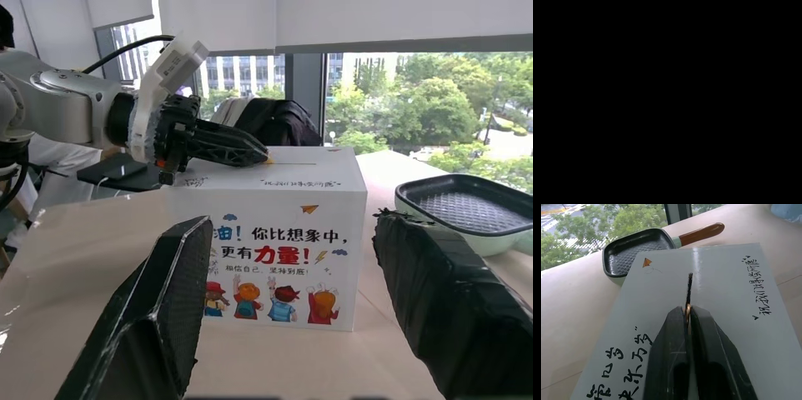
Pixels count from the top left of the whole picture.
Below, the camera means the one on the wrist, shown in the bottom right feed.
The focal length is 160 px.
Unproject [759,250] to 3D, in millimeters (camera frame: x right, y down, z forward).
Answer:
(83, -51, 148)

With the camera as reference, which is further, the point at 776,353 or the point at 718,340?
the point at 776,353

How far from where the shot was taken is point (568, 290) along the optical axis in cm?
43.5

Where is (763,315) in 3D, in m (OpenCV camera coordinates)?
(0.062, 0.008, 0.108)

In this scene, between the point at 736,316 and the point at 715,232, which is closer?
the point at 736,316

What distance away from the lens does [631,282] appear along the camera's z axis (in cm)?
14.8

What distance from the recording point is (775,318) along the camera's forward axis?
10.2 centimetres

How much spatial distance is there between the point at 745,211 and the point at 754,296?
0.519 metres

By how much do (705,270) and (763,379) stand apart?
0.093 metres

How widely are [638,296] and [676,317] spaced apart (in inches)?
2.53

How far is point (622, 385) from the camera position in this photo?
0.088m

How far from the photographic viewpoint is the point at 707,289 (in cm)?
12.8

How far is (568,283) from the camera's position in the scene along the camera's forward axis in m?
0.456

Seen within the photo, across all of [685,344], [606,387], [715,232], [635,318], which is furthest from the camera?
[715,232]

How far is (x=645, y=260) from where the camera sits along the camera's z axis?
16.5 cm

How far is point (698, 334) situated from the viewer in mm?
71
